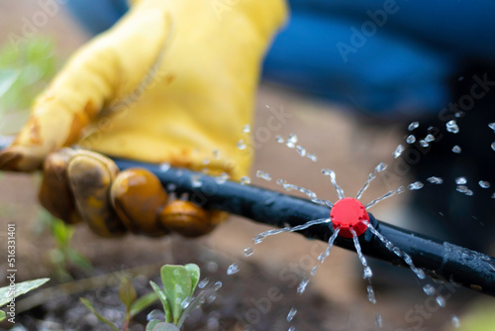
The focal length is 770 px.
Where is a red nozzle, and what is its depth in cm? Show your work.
Location: (349, 217)
Opposite edges: (336, 202), (363, 232)
Size in pixels = sqrt((363 - 336)^2 + (232 - 202)^2) = 40 px
Real size: about 1.9 cm
Distance = focal length * real size / size in pixels = 770 * 1.9 / 40 = 36.6 cm
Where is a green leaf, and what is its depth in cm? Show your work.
Location: (176, 287)
Opposite edges: (174, 266), (177, 322)
Size in pixels = sqrt((177 - 174)^2 + (322 - 266)^2) = 56 px
Real size: about 2.5 cm
Distance = focal length * real size / size in pixels = 770 * 2.5 / 56 = 34.4 cm
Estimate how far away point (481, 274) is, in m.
0.351
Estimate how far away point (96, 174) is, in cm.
46.7
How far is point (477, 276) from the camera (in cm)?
35.2
